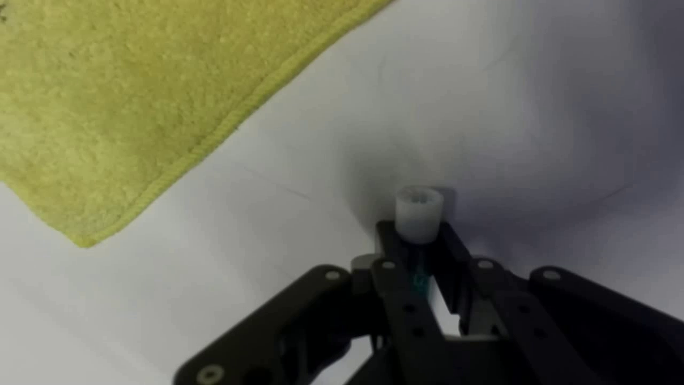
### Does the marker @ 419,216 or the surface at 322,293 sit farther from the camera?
The marker @ 419,216

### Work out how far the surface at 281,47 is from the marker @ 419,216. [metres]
0.079 metres

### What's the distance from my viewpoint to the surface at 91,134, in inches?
6.0 inches

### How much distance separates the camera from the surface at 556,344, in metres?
0.085 metres

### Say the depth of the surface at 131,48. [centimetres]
13.8 centimetres

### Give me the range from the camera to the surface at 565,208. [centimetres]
16.4 centimetres

